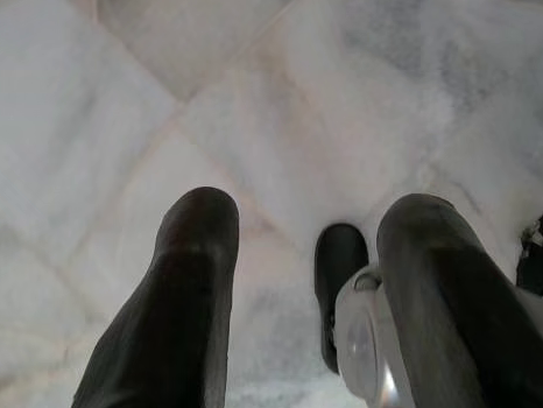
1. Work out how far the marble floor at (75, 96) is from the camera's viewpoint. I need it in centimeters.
64.6 cm.
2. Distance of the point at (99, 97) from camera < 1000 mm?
yes
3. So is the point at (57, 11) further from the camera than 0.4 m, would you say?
yes
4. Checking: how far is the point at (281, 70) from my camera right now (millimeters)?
That's 634 mm.
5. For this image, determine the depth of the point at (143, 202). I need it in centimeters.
The camera is 64.7 cm from the point at (143, 202).
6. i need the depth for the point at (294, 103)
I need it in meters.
Somewhere near 0.635 m.
